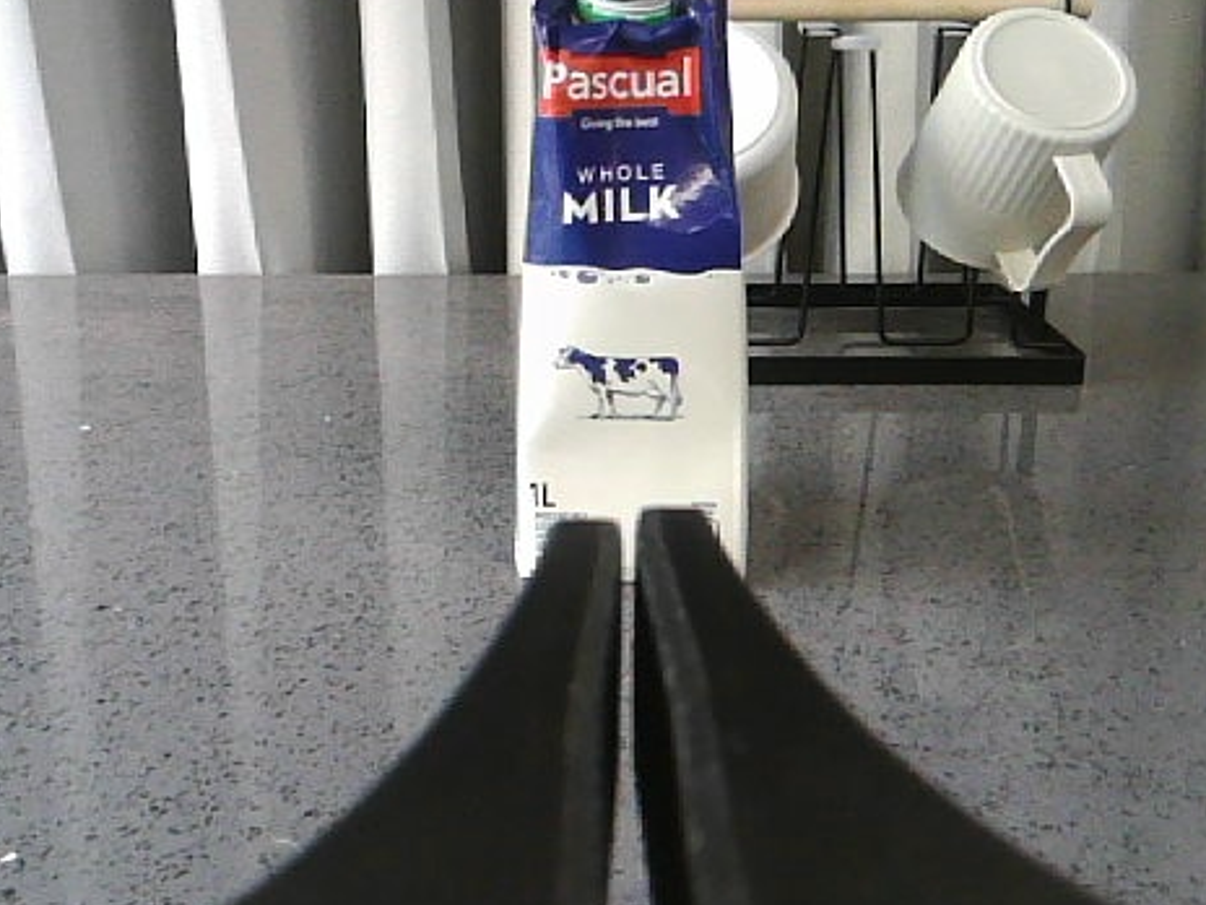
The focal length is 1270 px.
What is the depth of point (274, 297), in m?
0.74
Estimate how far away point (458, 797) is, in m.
0.07
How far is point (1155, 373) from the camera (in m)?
0.62
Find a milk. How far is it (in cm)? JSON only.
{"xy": [630, 271], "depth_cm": 37.3}
